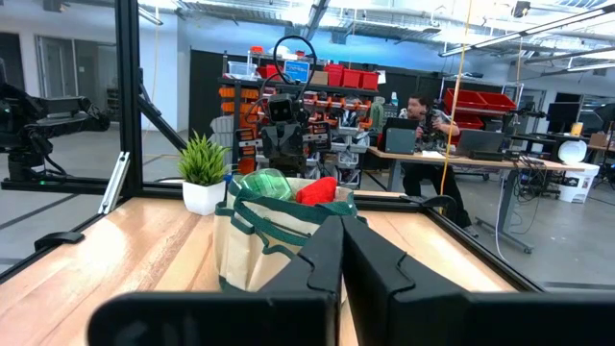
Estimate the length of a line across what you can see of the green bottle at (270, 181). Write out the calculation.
Actual size ≈ 6.5 cm
Opposite edges: (243, 176), (289, 186)
Size in pixels = √((289 - 243)² + (186 - 176)²) = 47 px
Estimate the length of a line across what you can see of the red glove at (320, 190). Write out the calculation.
Actual size ≈ 5.2 cm
Opposite edges: (297, 195), (335, 188)
Size in pixels = √((335 - 297)² + (195 - 188)²) = 39 px
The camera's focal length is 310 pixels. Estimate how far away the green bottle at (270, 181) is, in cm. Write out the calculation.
Distance from the camera = focal length · actual size / size in pixels = 310 · 6.5 / 47 = 42.9 cm
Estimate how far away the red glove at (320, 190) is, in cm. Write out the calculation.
Distance from the camera = focal length · actual size / size in pixels = 310 · 5.2 / 39 = 41.3 cm
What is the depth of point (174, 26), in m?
5.127
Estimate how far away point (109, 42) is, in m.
4.944
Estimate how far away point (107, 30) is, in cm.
490.8
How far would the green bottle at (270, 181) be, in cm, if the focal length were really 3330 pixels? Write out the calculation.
Distance from the camera = focal length · actual size / size in pixels = 3330 · 6.5 / 47 = 460.5 cm
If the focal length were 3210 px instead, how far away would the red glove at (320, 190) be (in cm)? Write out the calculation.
Distance from the camera = focal length · actual size / size in pixels = 3210 · 5.2 / 39 = 428.0 cm
